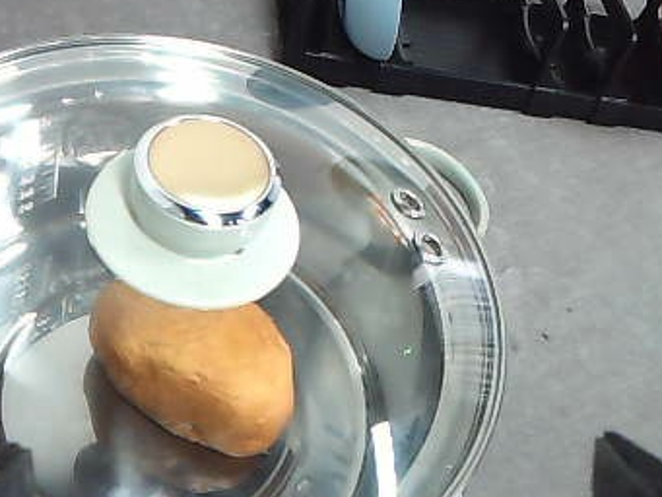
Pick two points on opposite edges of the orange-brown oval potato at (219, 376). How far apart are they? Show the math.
Real size: about 8.3 cm
Edge pixels: (95, 357), (294, 388)
Apparent size = sqrt((294 - 95)^2 + (388 - 357)^2) = 201 px
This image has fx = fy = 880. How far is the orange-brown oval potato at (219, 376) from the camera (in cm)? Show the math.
Depth = focal length * real size / apparent size = 880 * 8.3 / 201 = 36.3 cm
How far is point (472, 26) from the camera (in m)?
0.690
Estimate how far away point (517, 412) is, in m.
0.492
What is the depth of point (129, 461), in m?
0.380
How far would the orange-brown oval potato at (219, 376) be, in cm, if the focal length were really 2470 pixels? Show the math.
Depth = focal length * real size / apparent size = 2470 * 8.3 / 201 = 102.0 cm
